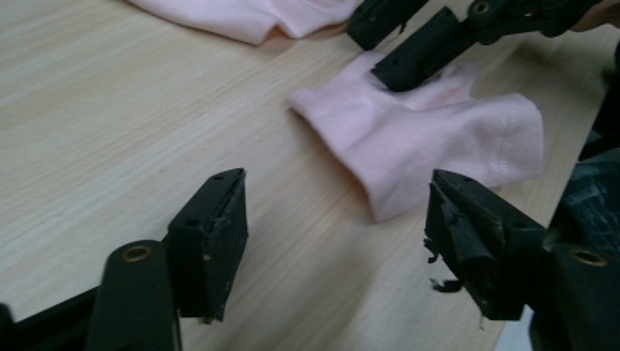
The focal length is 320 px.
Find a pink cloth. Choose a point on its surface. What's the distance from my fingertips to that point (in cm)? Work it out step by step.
Where the fingertips would meet: at (337, 196), depth ≈ 11.4 cm
Pink cloth: at (397, 135), depth ≈ 12.7 cm
Ahead = object depth − fingertip depth = 12.7 − 11.4 = 1.3 cm
Right of the fingertips ≈ 2.5 cm
Down from the fingertips ≈ -2.4 cm
Distance = √(ahead² + right² + down²) = √(1.3² + 2.5² + (-2.4)²) = 3.7 cm
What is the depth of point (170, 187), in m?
0.12
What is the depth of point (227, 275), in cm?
7.9
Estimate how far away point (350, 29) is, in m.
0.17
